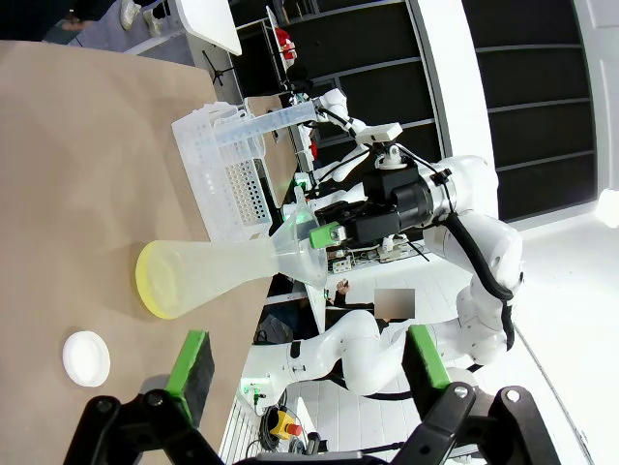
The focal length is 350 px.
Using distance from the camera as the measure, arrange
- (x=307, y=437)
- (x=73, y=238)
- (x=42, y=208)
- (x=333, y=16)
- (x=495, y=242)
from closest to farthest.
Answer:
(x=42, y=208) < (x=73, y=238) < (x=495, y=242) < (x=307, y=437) < (x=333, y=16)

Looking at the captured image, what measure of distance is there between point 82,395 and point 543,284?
448.4 centimetres

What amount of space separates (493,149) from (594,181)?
7.304ft

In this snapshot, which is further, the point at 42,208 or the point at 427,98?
the point at 427,98

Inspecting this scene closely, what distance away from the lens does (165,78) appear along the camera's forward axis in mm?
568

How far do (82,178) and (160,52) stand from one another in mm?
2577

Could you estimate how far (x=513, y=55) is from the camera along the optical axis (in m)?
3.530

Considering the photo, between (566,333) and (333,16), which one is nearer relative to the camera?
(566,333)

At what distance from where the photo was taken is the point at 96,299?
12.17 inches

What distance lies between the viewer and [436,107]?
3.922m

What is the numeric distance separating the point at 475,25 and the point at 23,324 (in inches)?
187.31

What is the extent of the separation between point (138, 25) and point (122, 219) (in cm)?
238.6

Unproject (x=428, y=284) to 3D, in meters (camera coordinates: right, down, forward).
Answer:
(1.567, 0.585, 4.321)

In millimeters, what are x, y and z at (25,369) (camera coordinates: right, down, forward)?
(-224, 104, 198)

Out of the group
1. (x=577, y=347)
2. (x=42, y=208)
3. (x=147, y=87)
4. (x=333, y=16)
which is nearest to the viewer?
(x=42, y=208)

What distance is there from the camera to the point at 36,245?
0.796ft

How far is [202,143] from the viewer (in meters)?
0.575

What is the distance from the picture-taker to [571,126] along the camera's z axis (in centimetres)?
391.4

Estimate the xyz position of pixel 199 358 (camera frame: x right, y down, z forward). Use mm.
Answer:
(-39, 43, 117)

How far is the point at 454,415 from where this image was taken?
85mm

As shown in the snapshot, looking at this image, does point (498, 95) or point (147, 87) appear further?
point (498, 95)

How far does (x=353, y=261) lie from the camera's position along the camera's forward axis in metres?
5.201

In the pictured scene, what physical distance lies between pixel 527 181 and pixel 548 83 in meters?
1.467
